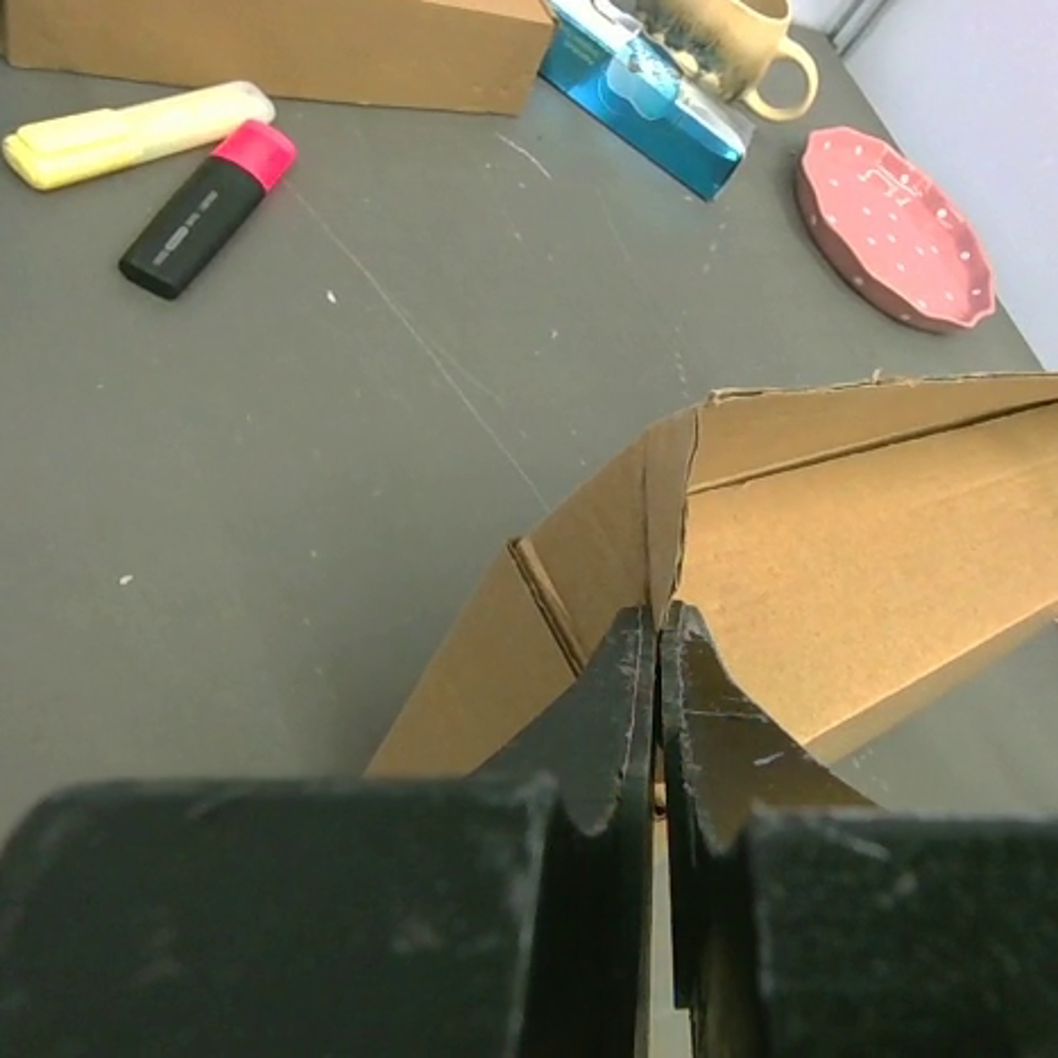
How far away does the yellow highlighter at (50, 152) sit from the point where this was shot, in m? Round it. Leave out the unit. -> 0.34
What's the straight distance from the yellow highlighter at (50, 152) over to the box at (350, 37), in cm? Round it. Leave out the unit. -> 16
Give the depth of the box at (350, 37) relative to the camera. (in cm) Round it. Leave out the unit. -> 43
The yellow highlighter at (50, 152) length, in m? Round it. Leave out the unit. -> 0.12
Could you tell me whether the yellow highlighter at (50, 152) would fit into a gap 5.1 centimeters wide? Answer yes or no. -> yes
